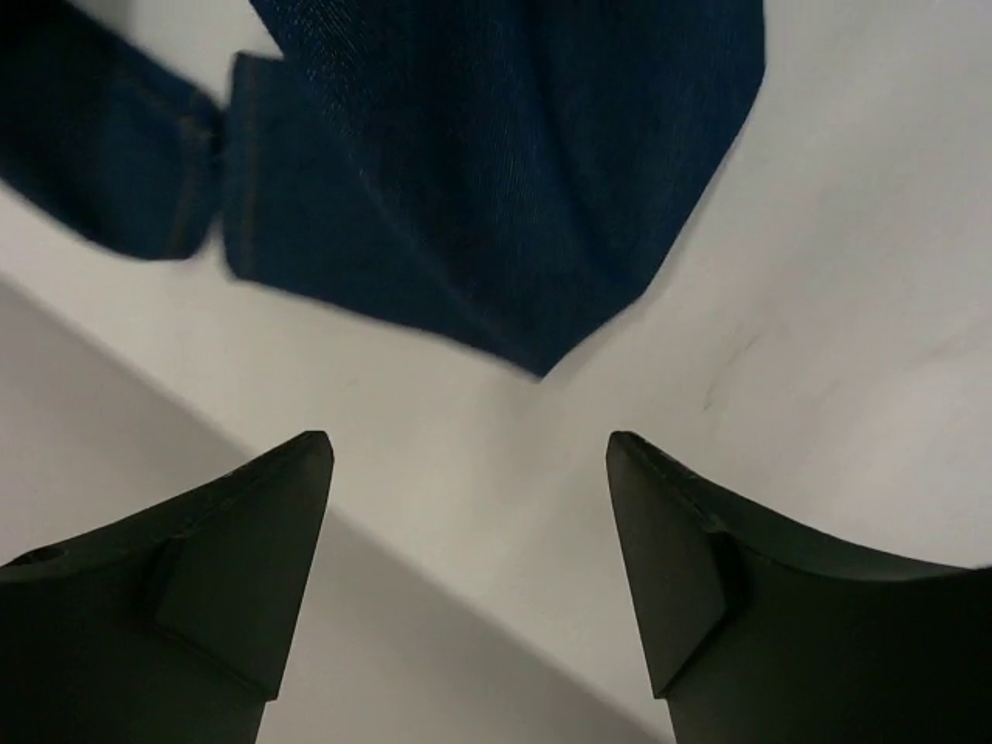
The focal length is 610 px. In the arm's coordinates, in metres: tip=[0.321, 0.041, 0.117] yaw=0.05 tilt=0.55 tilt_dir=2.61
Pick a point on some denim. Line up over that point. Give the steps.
Denim: at (481, 174)
Where the gripper would land: (591, 297)
Error right in the image ≈ -0.035 m
Error up in the image ≈ 0.044 m
Image right, in the arm's axes = (cos(yaw), sin(yaw)) = (cos(0.05), sin(0.05)) = (0.999, 0.050)
Image up, in the arm's axes = (-sin(yaw), cos(yaw)) = (-0.050, 0.999)
Move = error right × image right + error up × image up = -0.035 × (0.999, 0.050) + 0.044 × (-0.050, 0.999) = (-0.037, 0.042) m
Target = tip + move = (0.321, 0.041) + (-0.037, 0.042) = (0.284, 0.083) m
Distance to move = √((-0.037)² + 0.042²) = 0.056 m
Lined up before moving (within 0.02 m)? 0.056 ≥ 0.02, so no
